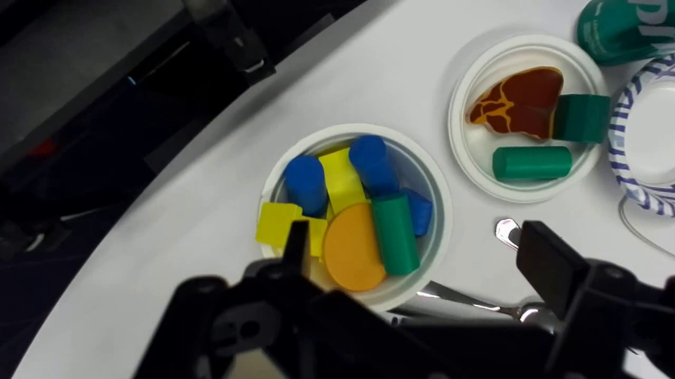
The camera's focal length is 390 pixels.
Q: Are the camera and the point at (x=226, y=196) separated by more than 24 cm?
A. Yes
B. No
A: A
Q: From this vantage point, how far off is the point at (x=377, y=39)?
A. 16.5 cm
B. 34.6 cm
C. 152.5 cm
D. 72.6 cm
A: B
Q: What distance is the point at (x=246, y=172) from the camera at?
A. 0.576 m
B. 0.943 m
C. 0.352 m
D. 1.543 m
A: C
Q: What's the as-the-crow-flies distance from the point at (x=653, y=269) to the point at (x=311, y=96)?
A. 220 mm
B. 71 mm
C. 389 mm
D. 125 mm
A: C
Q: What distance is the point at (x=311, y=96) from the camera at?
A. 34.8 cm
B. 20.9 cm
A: A
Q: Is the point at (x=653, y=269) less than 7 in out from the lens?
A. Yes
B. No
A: B
